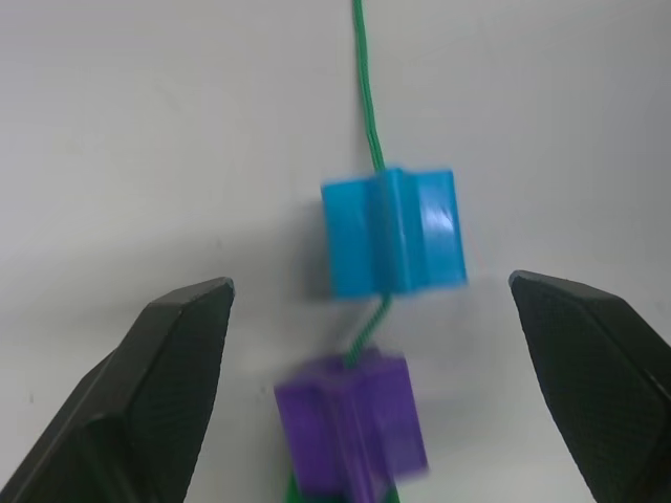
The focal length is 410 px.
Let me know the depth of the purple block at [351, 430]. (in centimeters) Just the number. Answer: 9.1
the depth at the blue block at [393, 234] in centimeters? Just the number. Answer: 9.0
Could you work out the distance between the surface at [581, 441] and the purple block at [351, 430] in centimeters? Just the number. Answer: 4.5
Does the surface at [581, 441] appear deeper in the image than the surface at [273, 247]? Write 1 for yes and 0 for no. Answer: 0
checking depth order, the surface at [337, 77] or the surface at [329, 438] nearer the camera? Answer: surface at [329, 438]
